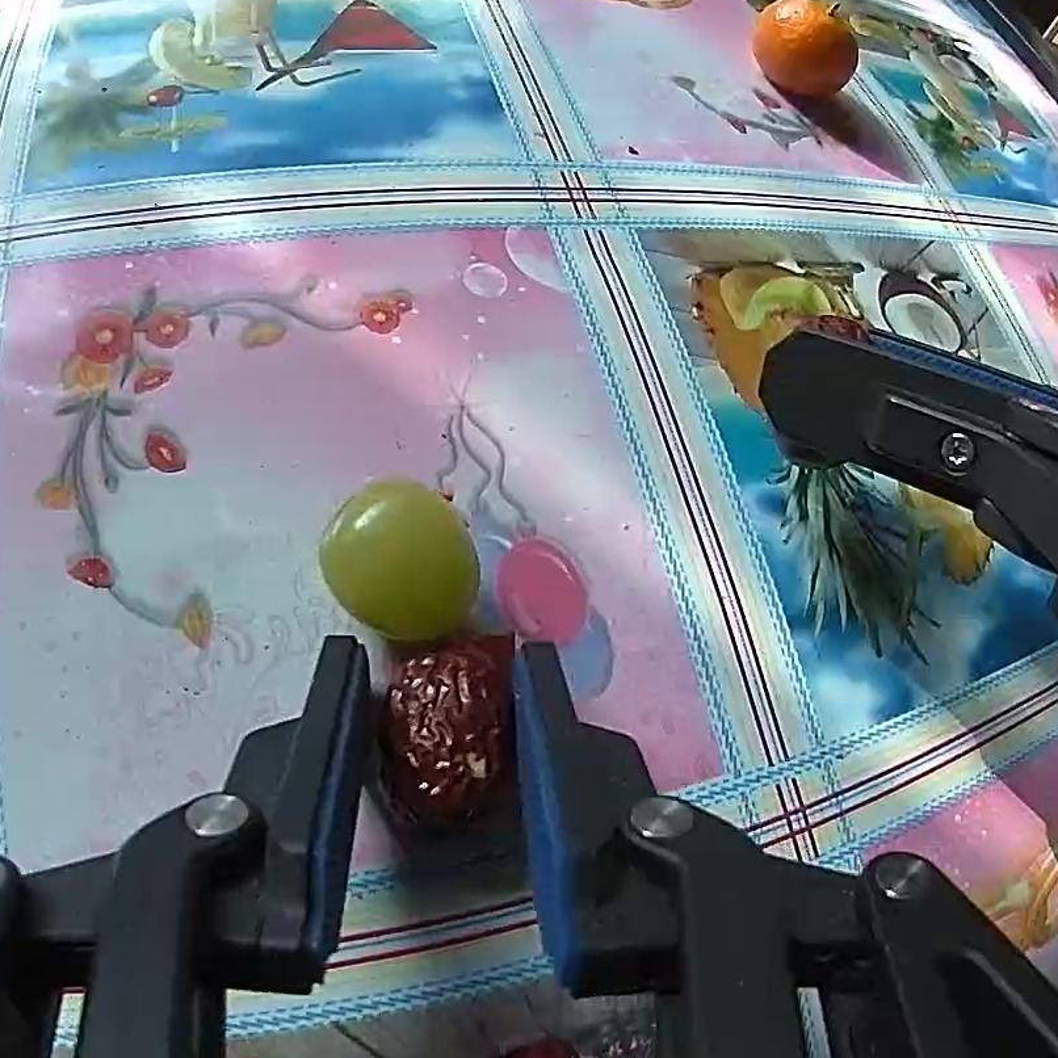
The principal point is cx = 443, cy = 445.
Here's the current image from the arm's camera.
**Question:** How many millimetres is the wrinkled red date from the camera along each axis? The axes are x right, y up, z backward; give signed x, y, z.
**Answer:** [1, -37, -115]

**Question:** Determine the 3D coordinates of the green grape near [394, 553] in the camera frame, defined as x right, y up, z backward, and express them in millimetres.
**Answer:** [-7, -14, -118]

